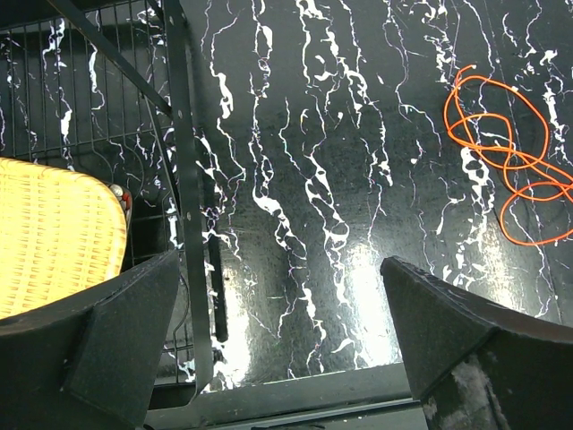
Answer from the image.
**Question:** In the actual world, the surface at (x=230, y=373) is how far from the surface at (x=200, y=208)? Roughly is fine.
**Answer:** 16 centimeters

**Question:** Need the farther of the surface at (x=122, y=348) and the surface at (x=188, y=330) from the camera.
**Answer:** the surface at (x=188, y=330)

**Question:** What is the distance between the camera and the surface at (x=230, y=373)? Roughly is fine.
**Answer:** 34 centimeters

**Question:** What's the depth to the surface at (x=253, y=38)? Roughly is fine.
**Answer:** 38 centimeters

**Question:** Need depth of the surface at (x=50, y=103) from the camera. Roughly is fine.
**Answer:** 38 centimeters

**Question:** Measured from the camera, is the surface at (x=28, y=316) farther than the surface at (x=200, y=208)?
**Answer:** no

